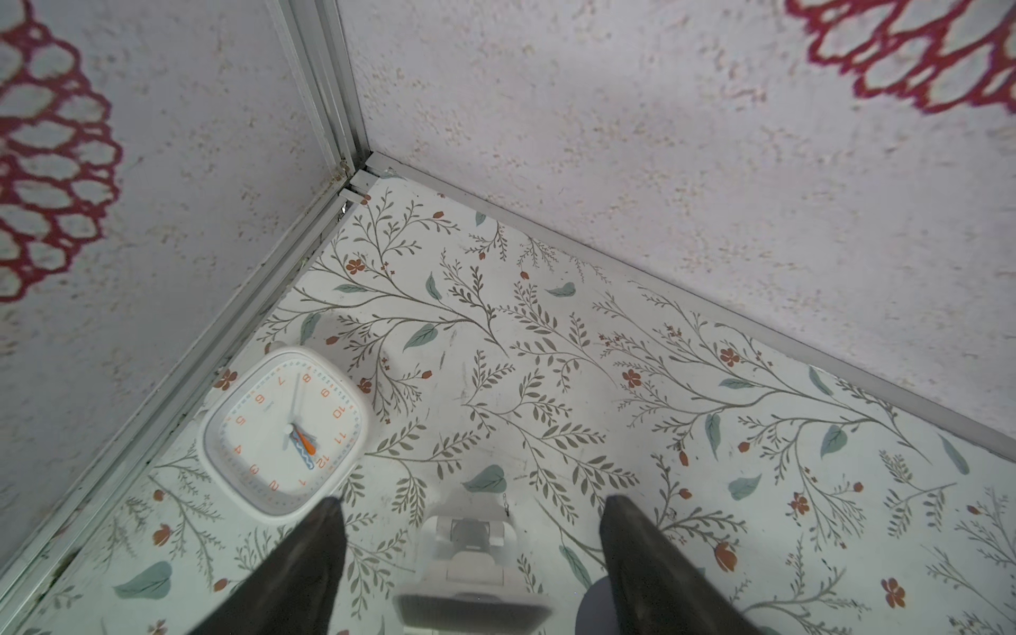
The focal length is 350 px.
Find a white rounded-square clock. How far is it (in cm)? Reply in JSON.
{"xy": [283, 433], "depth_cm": 23.1}
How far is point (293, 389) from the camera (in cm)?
24.2
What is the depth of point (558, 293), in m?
0.322
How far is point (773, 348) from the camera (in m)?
0.311
